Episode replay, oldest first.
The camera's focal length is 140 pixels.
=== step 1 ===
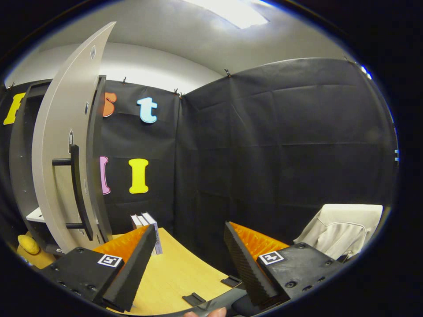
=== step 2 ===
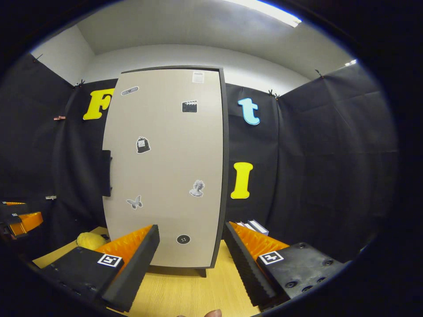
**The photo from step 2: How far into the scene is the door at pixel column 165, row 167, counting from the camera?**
I'd estimate 12.6 inches.

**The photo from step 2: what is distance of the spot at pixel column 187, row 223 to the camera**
The camera is 12.6 inches from the spot at pixel column 187, row 223.

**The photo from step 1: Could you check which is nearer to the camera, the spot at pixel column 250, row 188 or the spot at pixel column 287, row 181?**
The spot at pixel column 287, row 181 is in front.

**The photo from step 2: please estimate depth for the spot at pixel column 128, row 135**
The spot at pixel column 128, row 135 sits about 12.1 inches away.

